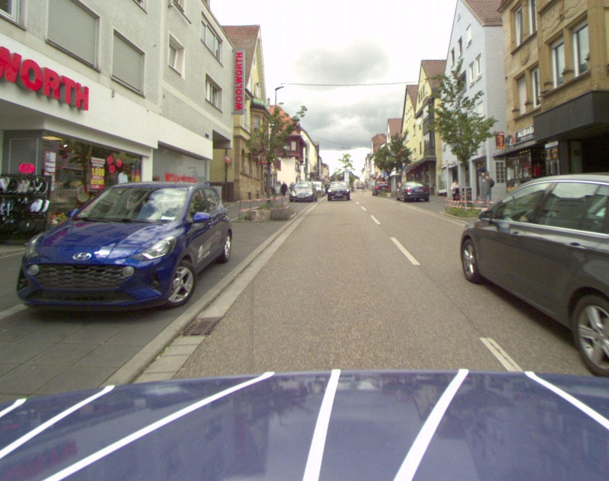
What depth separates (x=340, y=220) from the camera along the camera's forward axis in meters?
14.4

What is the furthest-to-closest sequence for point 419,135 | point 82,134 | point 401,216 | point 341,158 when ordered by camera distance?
point 341,158, point 419,135, point 401,216, point 82,134

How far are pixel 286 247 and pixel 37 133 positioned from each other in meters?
6.05

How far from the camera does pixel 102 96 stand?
400 inches

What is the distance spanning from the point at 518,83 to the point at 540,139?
216 inches

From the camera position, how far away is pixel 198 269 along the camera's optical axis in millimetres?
5607

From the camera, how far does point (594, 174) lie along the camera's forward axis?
13470mm

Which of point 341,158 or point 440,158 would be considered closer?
point 440,158

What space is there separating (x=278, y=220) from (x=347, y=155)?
53084 millimetres

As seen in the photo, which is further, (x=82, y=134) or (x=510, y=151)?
(x=510, y=151)

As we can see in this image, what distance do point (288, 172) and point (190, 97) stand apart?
148 ft

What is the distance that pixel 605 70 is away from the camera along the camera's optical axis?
404 inches

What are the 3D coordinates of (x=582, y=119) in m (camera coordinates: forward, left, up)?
(11.04, -9.00, 3.85)

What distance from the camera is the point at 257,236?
11.2 meters

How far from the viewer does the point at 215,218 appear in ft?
21.7

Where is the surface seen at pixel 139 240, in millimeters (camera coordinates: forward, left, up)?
(4647, 1903, 32)

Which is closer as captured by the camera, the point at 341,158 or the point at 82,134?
the point at 82,134

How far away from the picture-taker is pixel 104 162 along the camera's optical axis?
501 inches

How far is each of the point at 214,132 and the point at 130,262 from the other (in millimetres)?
16604

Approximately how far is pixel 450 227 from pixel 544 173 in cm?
959

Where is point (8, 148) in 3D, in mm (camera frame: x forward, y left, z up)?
(8752, 6522, 2098)

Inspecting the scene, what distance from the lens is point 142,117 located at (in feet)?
40.2

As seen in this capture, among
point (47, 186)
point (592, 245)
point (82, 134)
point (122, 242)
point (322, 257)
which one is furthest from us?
point (82, 134)
